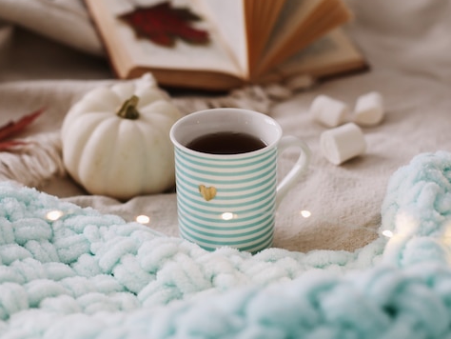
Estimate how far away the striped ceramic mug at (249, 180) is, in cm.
68.3
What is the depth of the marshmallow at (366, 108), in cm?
101.7
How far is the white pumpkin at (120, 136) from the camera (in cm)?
84.0
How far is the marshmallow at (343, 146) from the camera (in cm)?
89.2
